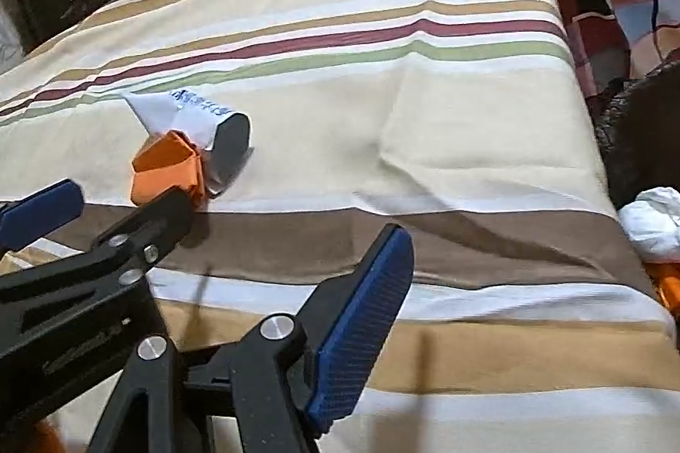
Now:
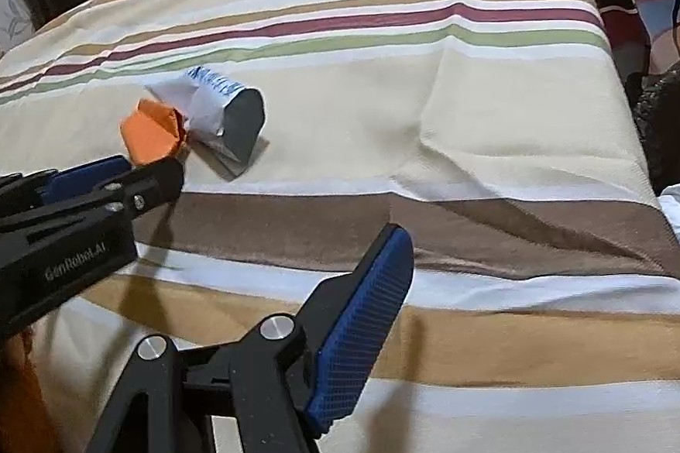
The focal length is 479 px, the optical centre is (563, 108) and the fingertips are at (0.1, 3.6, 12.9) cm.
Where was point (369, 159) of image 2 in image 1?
[333, 176]
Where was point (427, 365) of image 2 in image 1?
[390, 373]
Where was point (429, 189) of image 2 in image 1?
[389, 203]
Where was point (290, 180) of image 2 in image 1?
[262, 197]
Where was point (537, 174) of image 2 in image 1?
[492, 186]
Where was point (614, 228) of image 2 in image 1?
[565, 237]
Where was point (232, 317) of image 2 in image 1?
[212, 330]
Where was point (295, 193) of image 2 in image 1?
[266, 211]
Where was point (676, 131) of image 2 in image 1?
[650, 135]
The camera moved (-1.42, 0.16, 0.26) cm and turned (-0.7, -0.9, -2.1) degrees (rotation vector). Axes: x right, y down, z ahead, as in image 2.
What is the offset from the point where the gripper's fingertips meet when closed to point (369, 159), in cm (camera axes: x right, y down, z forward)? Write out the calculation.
Same point in image 1: (333, 176)
Lens distortion: too large to triangulate
Depth by eye ≈ 17.0 cm
Right of the camera ≈ -7.4 cm
Down from the camera ≈ 1.9 cm
Offset = (right, down, depth) − fingertips = (-7.4, 1.9, 17.0) − (0.1, 3.6, 12.9) = (-7.5, -1.7, 4.1) cm
Between the fingers? no
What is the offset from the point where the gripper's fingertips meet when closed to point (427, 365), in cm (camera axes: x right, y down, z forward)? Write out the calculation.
Same point in image 1: (390, 373)
Lens distortion: too large to triangulate
Depth by eye ≈ 11.5 cm
Right of the camera ≈ -3.8 cm
Down from the camera ≈ 7.1 cm
Offset = (right, down, depth) − fingertips = (-3.8, 7.1, 11.5) − (0.1, 3.6, 12.9) = (-3.9, 3.5, -1.4) cm
Between the fingers? no
